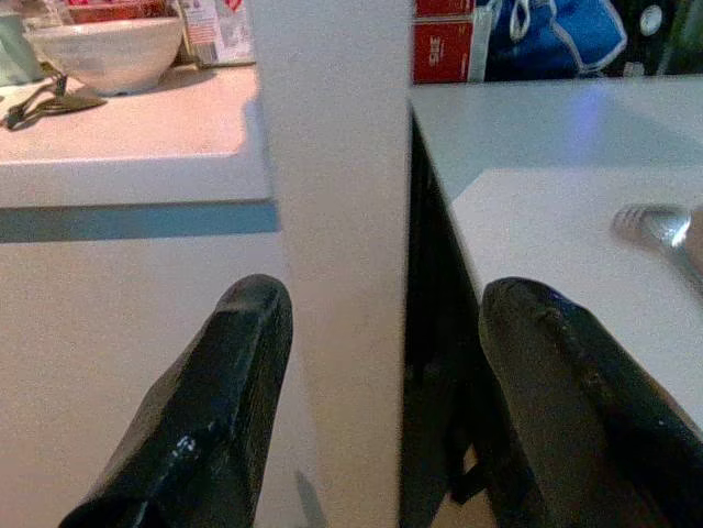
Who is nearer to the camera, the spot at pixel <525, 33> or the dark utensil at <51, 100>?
The dark utensil at <51, 100>.
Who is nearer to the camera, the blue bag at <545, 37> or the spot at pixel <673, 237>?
The spot at pixel <673, 237>.
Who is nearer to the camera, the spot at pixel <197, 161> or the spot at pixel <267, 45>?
The spot at pixel <267, 45>.
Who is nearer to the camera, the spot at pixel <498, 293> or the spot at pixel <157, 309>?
The spot at pixel <498, 293>.
